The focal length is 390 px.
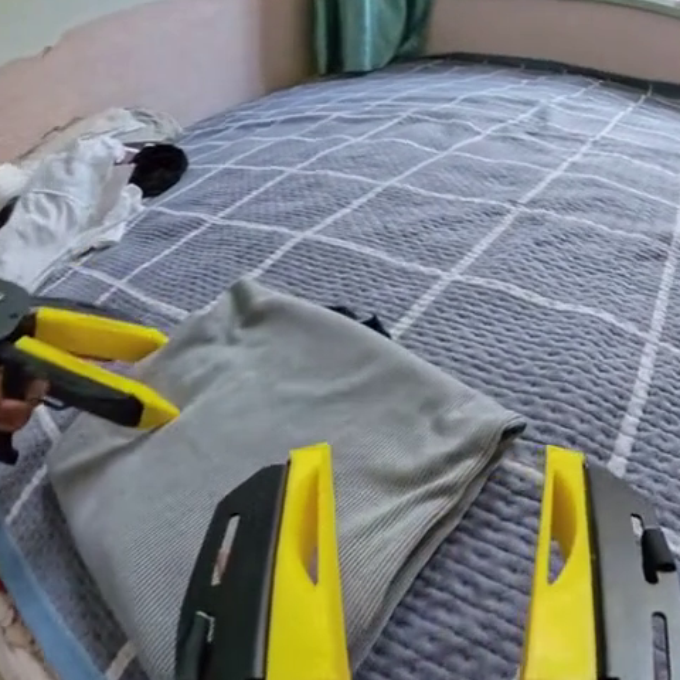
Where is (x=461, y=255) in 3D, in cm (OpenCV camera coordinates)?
(11.2, -8.5, 37.6)

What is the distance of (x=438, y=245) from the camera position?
1.308 feet

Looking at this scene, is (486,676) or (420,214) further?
(420,214)

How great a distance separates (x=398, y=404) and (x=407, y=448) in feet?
0.106

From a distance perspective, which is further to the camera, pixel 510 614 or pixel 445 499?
pixel 445 499

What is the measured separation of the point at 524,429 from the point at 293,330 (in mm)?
187

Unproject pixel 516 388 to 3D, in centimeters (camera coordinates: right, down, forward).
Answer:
(11.5, 2.9, 24.1)

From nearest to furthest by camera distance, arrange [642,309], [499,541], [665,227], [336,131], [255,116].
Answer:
[499,541], [642,309], [665,227], [336,131], [255,116]

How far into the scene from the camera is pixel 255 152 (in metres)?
0.803

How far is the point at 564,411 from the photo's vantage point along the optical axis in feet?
0.712

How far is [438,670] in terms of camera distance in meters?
0.134

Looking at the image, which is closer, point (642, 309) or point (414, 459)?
point (414, 459)

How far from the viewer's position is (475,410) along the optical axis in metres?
0.219

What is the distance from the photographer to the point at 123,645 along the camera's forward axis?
0.574 ft

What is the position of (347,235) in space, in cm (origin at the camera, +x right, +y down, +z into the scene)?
(0.5, -11.5, 44.7)

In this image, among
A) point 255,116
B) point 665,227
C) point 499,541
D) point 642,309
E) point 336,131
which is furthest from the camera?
point 255,116

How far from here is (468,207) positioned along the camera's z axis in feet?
1.498

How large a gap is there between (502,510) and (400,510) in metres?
0.057

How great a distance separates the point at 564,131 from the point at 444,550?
85.1 cm

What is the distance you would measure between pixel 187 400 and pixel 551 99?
1167 millimetres

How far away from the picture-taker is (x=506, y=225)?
41.0cm

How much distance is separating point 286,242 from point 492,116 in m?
0.628

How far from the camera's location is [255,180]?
0.659 m
